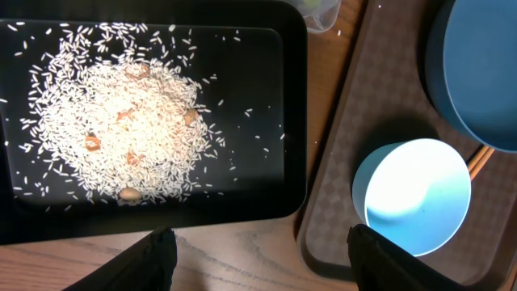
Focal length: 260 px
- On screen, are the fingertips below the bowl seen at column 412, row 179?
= yes
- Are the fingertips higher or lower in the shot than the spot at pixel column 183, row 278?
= higher
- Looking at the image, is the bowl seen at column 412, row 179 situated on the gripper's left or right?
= right
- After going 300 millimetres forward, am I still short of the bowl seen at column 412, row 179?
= no
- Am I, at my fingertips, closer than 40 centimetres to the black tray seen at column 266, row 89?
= yes
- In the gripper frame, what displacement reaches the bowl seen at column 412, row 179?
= right by 169 millimetres, down by 88 millimetres, forward by 173 millimetres
